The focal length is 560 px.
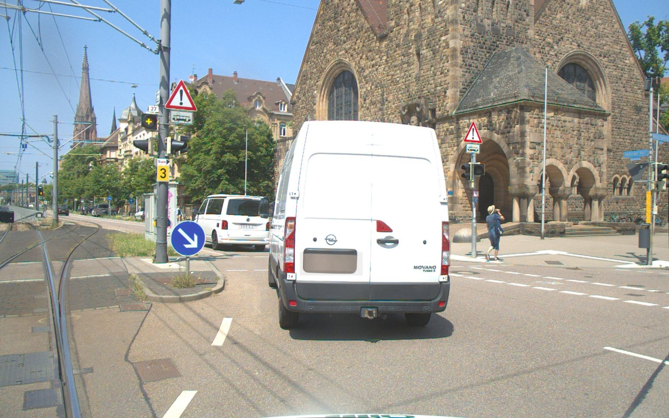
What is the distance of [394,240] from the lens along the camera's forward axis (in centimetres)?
628

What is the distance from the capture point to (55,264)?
45.4 feet

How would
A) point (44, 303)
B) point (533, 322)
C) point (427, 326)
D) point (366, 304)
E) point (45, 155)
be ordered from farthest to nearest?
point (45, 155) > point (44, 303) > point (533, 322) > point (427, 326) > point (366, 304)

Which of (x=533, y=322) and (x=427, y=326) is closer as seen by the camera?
(x=427, y=326)

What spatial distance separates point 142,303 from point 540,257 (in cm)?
1531

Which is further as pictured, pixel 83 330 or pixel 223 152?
pixel 223 152

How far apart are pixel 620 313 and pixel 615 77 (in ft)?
137

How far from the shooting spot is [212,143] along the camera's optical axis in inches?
2145

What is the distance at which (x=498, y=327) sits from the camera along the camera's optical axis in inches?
295

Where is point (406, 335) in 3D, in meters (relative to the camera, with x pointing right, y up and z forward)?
(0.77, -1.45, 6.56)

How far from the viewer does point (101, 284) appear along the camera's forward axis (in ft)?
34.8

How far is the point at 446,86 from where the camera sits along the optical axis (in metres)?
34.6

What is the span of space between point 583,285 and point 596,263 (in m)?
7.08

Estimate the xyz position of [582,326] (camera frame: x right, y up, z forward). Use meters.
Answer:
(3.27, -1.56, 7.58)

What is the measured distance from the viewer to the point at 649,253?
2116cm

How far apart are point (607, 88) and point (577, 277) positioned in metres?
35.7

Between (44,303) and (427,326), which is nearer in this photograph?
(427,326)

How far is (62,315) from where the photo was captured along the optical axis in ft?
25.6

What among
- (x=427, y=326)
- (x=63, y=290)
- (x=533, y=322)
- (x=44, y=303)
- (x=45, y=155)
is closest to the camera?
(x=427, y=326)

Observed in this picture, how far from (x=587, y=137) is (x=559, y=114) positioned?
8.54 feet

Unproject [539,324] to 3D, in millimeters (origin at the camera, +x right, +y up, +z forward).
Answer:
(2715, -1543, 7666)

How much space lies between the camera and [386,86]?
1576 inches

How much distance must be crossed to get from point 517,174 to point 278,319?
24.5m
